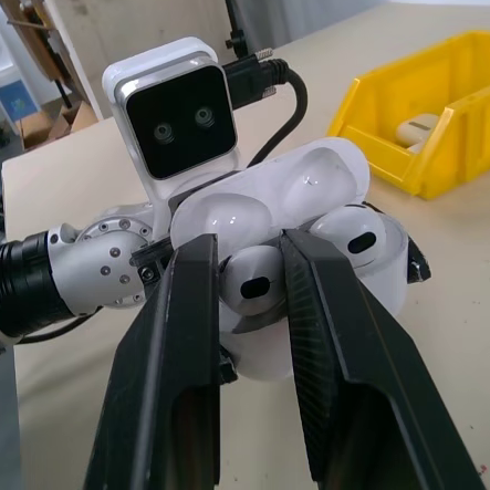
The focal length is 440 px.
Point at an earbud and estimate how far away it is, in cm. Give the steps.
Position in the image: (354, 227)
Opposite edges: (330, 212), (380, 251)
Span in pixels = √((380 - 330)² + (251 - 212)²) = 63 px
Actual span ≈ 1.6 cm
Depth = focal length · actual span / span in pixels = 440 · 1.6 / 63 = 11.2 cm
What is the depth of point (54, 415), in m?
0.278
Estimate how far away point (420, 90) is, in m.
0.422
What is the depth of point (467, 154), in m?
0.331
